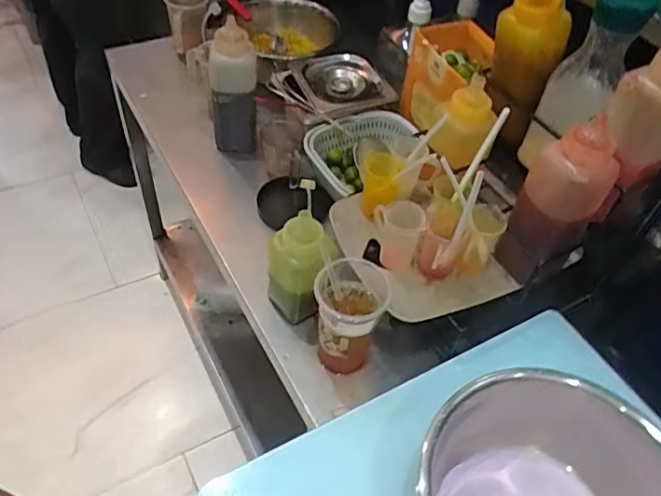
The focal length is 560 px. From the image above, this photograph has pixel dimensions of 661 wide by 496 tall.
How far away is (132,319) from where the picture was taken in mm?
1639

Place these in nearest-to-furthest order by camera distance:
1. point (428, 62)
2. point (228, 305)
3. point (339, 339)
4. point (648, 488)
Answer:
point (648, 488), point (339, 339), point (428, 62), point (228, 305)

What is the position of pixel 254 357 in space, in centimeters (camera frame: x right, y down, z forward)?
(-19.4, 27.8, 142.7)

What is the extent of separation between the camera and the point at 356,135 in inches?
40.60

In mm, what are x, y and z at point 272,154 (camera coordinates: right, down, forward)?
(-108, -174, 1046)

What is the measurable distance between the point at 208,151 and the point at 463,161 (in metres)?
0.558

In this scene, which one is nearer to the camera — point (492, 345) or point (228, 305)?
point (492, 345)

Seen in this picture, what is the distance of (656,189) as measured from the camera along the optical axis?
2.383 ft

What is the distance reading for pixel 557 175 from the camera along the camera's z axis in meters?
0.639

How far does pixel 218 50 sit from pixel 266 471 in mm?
690

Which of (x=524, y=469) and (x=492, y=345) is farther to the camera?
(x=492, y=345)

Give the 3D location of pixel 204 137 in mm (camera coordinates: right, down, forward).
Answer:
(-254, -223, 1136)

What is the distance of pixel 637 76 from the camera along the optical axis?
63.0cm

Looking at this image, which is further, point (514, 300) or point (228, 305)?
point (228, 305)

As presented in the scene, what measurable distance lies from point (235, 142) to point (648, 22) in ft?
2.256

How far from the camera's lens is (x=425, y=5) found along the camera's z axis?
41.01 inches

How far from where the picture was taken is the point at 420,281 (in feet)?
2.450

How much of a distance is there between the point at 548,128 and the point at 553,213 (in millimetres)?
153

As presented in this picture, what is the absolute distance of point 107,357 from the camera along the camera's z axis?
153.1cm

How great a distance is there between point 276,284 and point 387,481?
11.58 inches

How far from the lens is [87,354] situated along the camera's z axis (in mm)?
1522

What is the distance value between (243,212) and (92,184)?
1189mm

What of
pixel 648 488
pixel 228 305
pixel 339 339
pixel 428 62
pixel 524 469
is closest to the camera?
pixel 648 488
